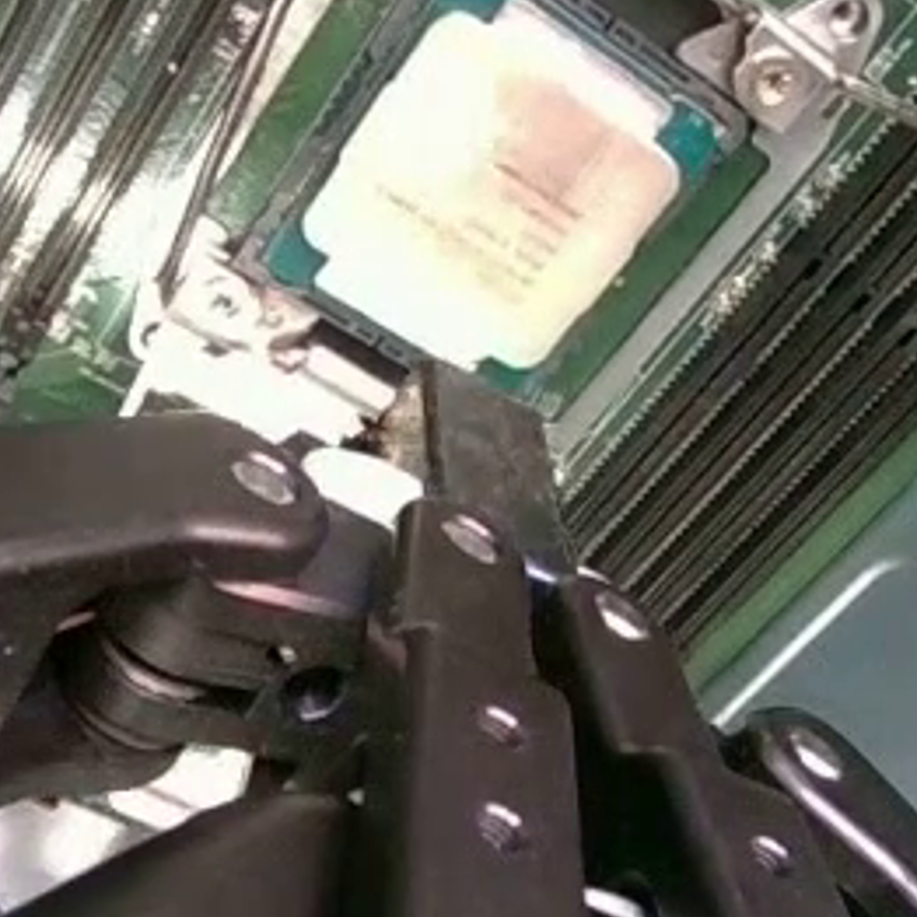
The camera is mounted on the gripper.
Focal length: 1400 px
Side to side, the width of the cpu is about 4 centimetres.
